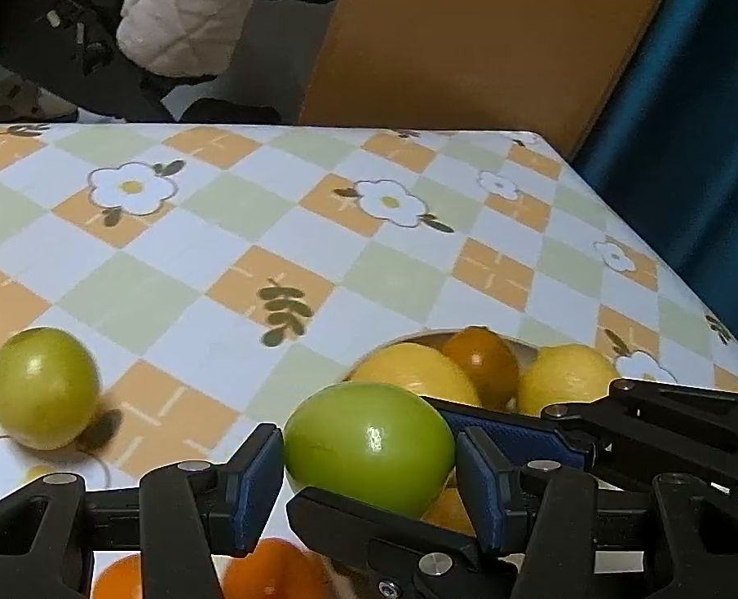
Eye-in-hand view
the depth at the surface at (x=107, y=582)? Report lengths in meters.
0.169 meters
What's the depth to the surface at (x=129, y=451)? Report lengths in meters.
0.235 meters
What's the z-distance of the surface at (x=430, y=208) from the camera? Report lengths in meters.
0.444 meters
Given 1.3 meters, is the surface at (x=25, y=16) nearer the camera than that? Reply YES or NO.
YES
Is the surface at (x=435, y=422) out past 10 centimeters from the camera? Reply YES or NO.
YES
